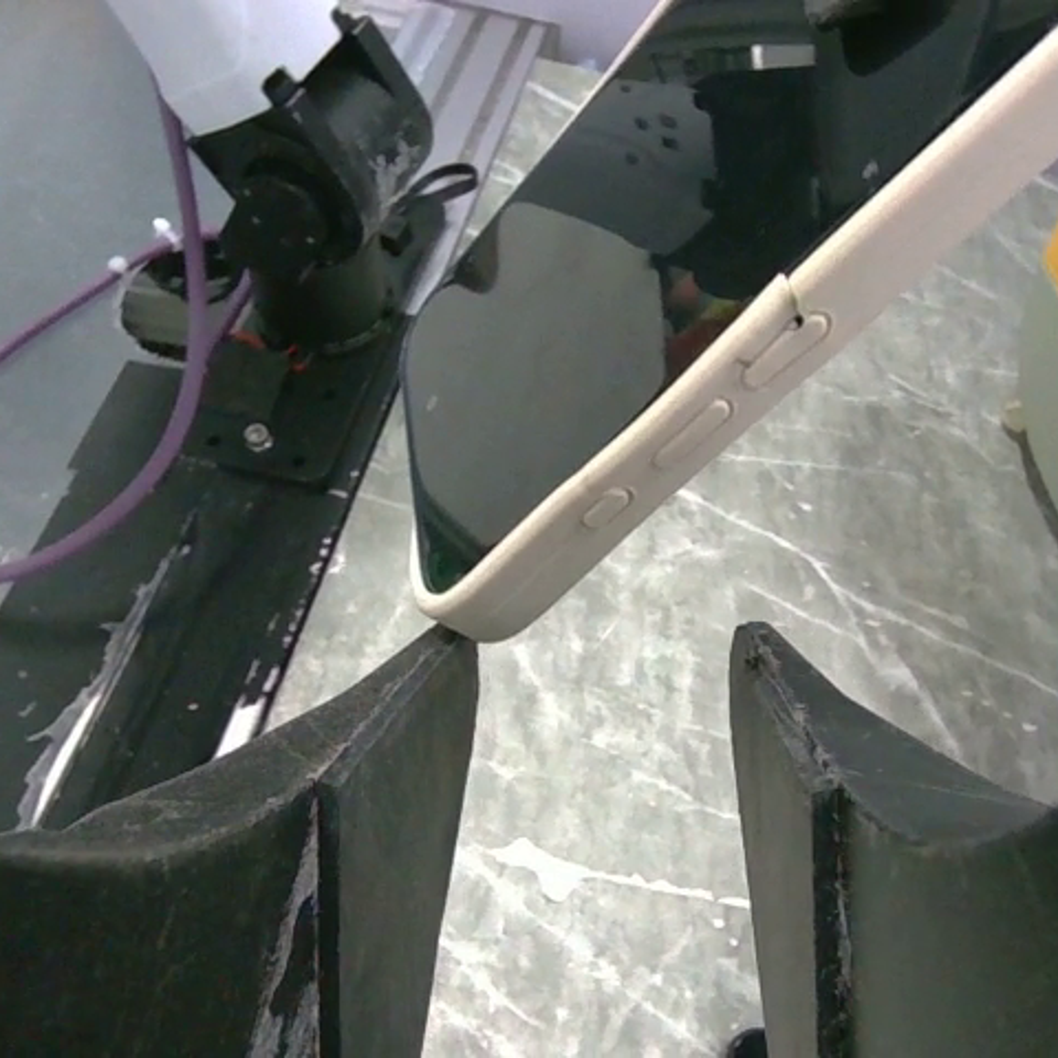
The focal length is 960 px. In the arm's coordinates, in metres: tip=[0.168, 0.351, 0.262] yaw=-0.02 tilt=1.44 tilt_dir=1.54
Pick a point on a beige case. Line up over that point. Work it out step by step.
Beige case: at (567, 523)
Spot straight below the gripper: (537, 929)
Error right in the image ≈ -0.008 m (measured in the arm's xy plane; from this camera angle, the point appears right of the landing spot)
Error up in the image ≈ 0.007 m
Image right, in the arm's axes = (cos(yaw), sin(yaw)) = (cos(-0.02), sin(-0.02)) = (1.000, -0.020)
Image up, in the arm's axes = (-sin(yaw), cos(yaw)) = (0.020, 1.000)
Move = error right × image right + error up × image up = -0.008 × (1.000, -0.020) + 0.007 × (0.020, 1.000) = (-0.008, 0.007) m
Goal = tip + move = (0.168, 0.351) + (-0.008, 0.007) = (0.160, 0.358) m
Distance to move = √((-0.008)² + 0.007²) = 0.011 m
Lined up to begin with (within 0.02 m)? 0.011 < 0.02, so yes
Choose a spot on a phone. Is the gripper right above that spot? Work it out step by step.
Phone: at (646, 369)
Spot straight below the gripper: (537, 929)
Error right in the image ≈ 0.001 m
Error up in the image ≈ 0.022 m
Image right, in the arm's axes = (cos(yaw), sin(yaw)) = (cos(-0.02), sin(-0.02)) = (1.000, -0.020)
Image up, in the arm's axes = (-sin(yaw), cos(yaw)) = (0.020, 1.000)
Move = error right × image right + error up × image up = 0.001 × (1.000, -0.020) + 0.022 × (0.020, 1.000) = (0.001, 0.022) m
Goal = tip + move = (0.168, 0.351) + (0.001, 0.022) = (0.169, 0.373) m
Distance to move = √(0.001² + 0.022²) = 0.022 m
Lined up (within 0.02 m)? 0.022 ≥ 0.02, so no
